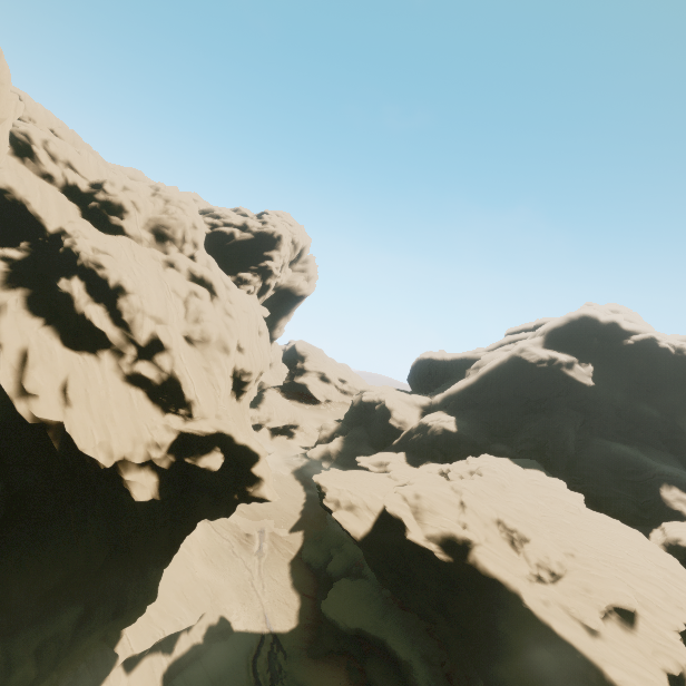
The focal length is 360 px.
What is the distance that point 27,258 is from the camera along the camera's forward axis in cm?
3086

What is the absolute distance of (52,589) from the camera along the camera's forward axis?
22586mm

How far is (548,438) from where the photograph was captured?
55.5m

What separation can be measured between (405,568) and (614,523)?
2499 cm

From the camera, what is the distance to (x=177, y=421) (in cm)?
2887

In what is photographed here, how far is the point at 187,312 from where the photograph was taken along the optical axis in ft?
117

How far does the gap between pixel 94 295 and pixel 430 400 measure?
63.2 m

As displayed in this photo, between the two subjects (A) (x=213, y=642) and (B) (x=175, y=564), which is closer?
(A) (x=213, y=642)

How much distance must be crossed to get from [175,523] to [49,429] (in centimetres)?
1170

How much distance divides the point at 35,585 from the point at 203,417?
13.7 meters

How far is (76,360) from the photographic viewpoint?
89.6 feet

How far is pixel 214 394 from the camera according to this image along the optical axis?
105 feet

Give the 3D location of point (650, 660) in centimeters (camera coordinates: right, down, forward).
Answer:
(2205, 2272, 2556)

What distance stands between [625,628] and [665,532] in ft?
72.4

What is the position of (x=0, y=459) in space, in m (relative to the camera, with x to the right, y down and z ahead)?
(-22.27, 7.56, 23.44)

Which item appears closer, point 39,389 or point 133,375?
point 39,389

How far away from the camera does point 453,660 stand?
103 feet

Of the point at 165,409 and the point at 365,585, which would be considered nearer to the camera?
the point at 165,409

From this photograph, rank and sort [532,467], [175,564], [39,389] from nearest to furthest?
1. [39,389]
2. [175,564]
3. [532,467]

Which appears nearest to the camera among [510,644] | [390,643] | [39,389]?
[39,389]

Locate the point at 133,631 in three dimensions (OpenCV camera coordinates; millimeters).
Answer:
(-18147, 24999, 31246)

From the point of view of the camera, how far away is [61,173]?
37.8 m

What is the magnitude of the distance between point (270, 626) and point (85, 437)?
32317 mm
